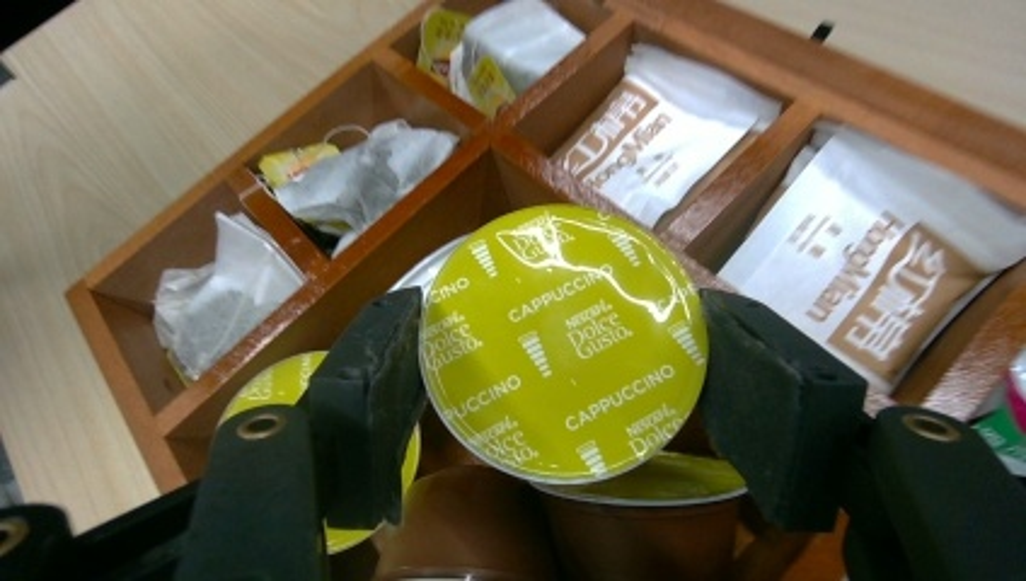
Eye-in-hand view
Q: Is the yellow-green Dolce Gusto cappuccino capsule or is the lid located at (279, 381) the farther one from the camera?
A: The lid
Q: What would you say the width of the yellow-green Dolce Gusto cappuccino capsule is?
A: 4.6 cm
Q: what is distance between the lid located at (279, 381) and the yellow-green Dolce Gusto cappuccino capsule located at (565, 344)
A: 9.8 cm
